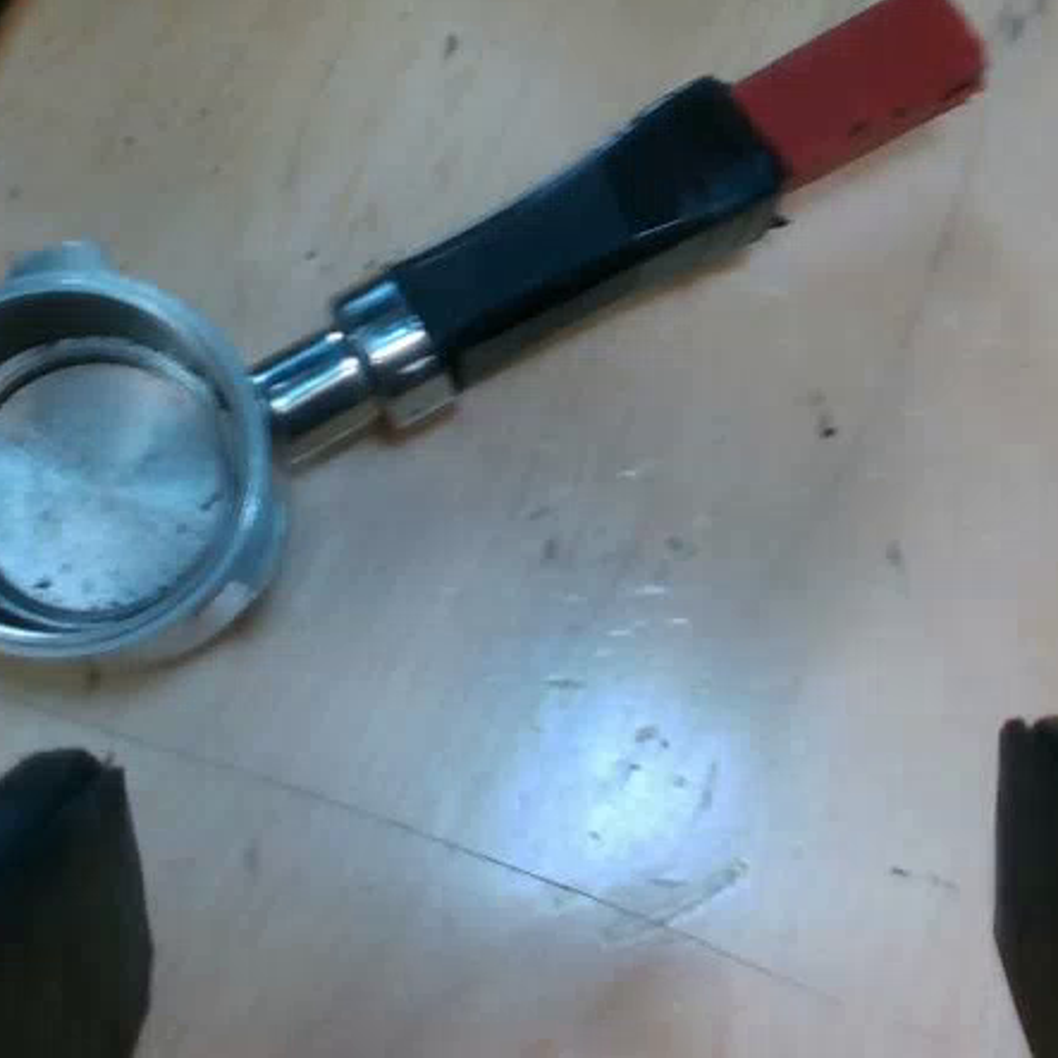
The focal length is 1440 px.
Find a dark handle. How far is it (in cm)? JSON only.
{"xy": [681, 187], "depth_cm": 25.1}
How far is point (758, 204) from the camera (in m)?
0.254
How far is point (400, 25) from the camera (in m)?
0.285
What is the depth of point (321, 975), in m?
0.232
